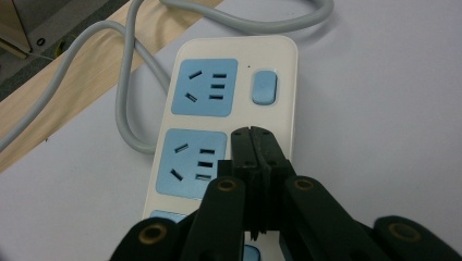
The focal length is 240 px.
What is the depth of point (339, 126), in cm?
13.6
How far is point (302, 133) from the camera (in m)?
0.140
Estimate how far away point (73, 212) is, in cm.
16.1
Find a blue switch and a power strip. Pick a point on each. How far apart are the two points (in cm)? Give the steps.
Blue switch: at (265, 78), depth ≈ 12.1 cm
Power strip: at (233, 84), depth ≈ 12.6 cm
Difference in the image plane ≈ 1.6 cm
Depth difference = 12.6 - 12.1 = 0.5 cm
Straight-line distance = √(difference in the image plane² + depth difference²) = √(1.6² + 0.5²) = 1.7 cm
